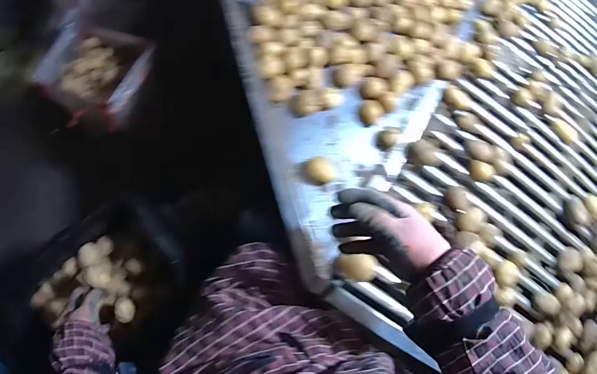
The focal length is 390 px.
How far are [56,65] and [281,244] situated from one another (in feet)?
2.505

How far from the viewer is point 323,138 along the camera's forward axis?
2.009 ft

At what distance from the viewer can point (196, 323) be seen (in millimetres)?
490

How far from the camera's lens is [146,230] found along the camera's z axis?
2.207ft

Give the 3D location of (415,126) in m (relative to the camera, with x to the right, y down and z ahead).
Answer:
(0.199, -0.101, 0.626)

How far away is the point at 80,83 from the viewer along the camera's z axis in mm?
846

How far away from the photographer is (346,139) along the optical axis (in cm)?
61.4

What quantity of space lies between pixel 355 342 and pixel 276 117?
14.02 inches

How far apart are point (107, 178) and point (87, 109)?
0.347 m

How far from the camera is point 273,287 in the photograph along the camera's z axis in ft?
1.730

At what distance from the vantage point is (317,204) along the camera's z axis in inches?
22.46

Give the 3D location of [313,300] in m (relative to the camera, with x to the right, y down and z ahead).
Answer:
(0.022, 0.157, 0.518)

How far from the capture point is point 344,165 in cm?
60.6

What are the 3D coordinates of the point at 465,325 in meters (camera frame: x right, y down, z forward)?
(0.172, 0.141, 0.348)

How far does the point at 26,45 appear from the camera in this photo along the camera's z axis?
1.238 meters
